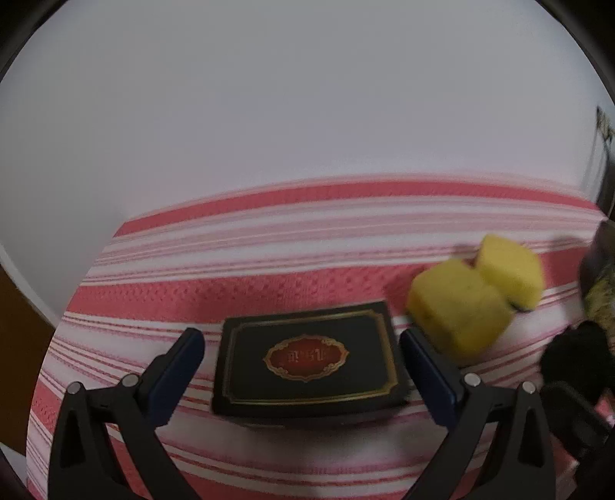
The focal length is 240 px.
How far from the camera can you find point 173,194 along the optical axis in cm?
33.6

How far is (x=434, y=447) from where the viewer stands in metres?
0.09

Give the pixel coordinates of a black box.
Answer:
(307, 357)

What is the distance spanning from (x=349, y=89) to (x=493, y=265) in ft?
0.85

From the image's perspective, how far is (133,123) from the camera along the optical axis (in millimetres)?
241

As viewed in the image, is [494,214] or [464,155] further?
[464,155]

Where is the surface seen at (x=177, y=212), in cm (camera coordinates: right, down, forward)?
(-19.3, -7.7, 32.2)

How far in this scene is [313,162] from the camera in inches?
12.29

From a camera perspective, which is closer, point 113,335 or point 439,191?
point 113,335

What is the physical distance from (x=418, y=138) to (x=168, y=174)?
14.93 inches

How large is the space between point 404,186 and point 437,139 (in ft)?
0.37

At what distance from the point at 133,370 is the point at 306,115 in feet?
1.09

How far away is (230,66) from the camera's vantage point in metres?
0.21

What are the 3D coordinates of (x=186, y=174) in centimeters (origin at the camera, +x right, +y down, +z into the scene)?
(-18.0, -13.5, 31.6)

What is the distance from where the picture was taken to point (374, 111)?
0.26m

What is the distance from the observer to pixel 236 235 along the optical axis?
24.6 cm

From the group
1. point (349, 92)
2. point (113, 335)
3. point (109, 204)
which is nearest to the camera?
point (113, 335)

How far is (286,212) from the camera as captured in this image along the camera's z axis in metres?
0.26
